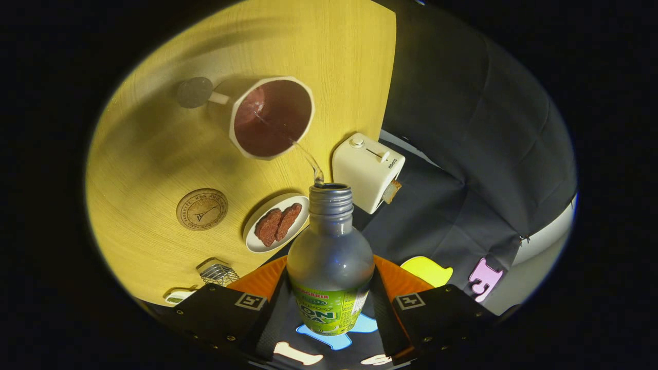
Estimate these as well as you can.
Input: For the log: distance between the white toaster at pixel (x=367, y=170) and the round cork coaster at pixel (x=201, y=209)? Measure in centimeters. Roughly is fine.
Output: 35 centimetres
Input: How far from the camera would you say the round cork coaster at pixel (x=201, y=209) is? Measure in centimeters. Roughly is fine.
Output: 21 centimetres
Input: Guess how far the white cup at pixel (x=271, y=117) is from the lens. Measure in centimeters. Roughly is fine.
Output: 17 centimetres
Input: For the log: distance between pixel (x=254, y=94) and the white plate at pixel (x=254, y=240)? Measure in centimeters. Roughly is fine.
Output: 35 centimetres
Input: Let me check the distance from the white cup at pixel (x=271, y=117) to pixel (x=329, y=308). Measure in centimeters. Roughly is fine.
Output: 22 centimetres
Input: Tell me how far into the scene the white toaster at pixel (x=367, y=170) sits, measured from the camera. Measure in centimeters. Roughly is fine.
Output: 39 centimetres
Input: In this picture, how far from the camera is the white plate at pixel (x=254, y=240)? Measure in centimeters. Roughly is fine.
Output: 36 centimetres
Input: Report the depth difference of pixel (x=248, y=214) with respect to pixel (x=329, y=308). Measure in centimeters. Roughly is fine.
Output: 22 centimetres
